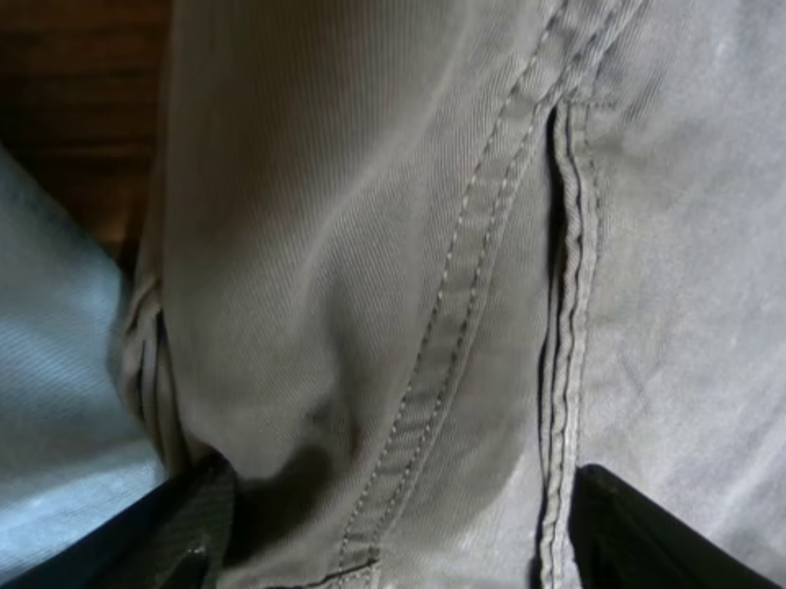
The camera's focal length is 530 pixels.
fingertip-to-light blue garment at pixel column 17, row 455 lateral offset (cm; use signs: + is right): -6.1
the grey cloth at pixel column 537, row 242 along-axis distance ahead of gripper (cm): 1.7
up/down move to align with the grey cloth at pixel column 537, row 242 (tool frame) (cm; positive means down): -4.0
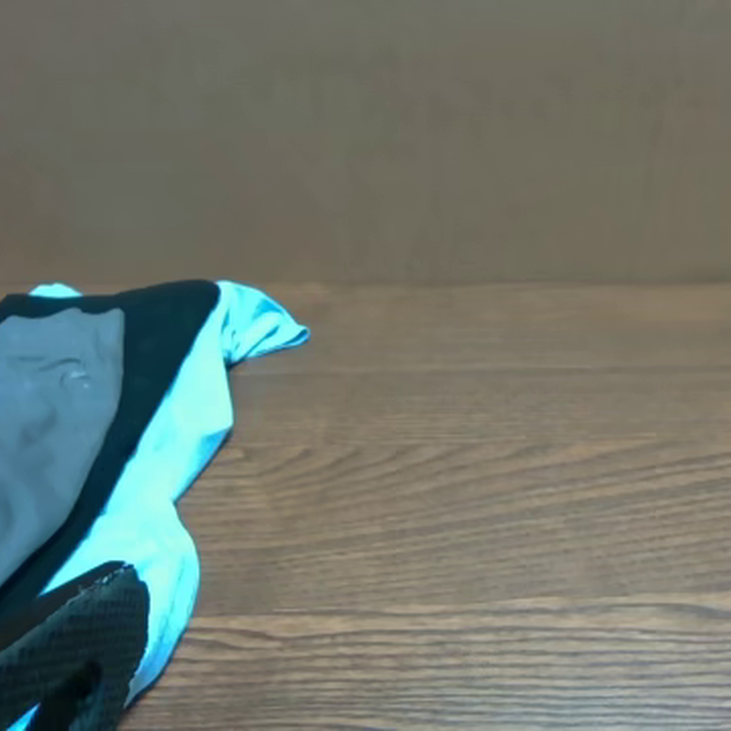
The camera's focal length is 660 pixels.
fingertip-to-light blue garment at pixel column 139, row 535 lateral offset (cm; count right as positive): -15.7
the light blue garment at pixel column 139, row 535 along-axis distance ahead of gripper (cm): 17.8
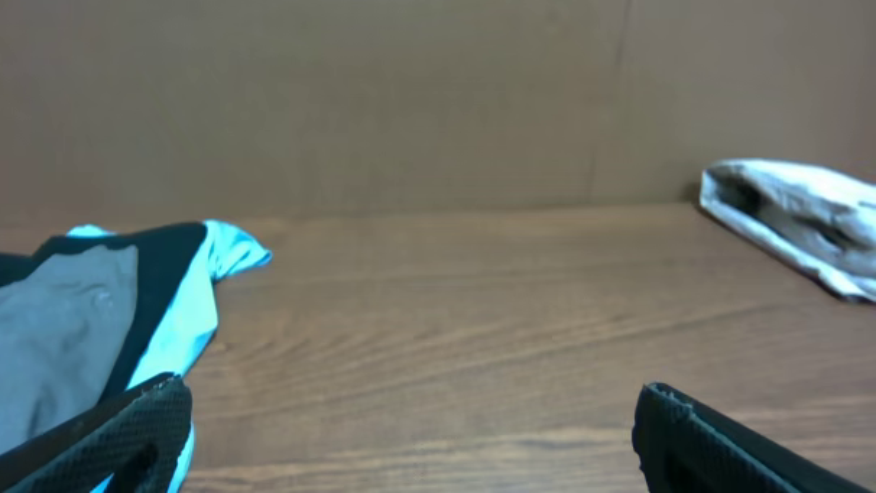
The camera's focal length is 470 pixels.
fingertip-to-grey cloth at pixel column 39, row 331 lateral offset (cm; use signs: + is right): -26.7
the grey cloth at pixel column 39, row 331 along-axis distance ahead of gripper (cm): 19.5
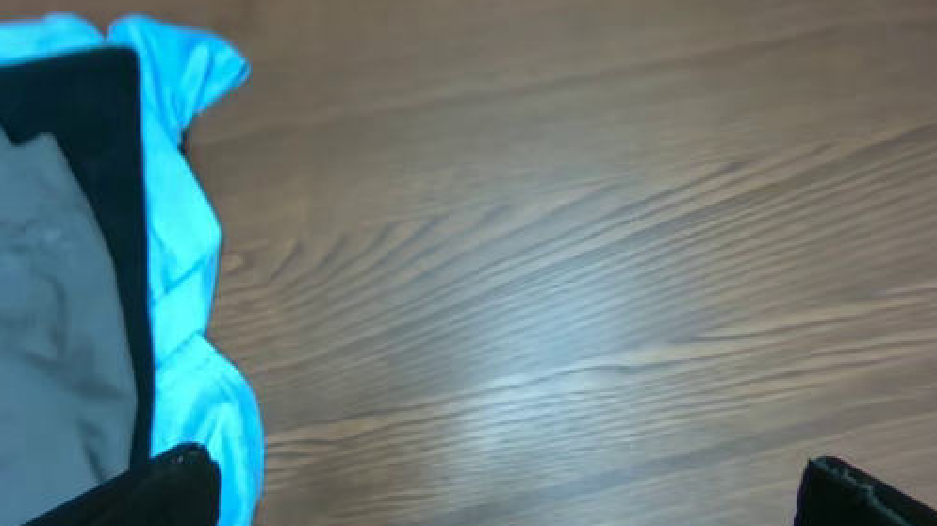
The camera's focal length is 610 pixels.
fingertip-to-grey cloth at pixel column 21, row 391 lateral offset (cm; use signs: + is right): -26.5
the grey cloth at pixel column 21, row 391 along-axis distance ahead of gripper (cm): 19.2
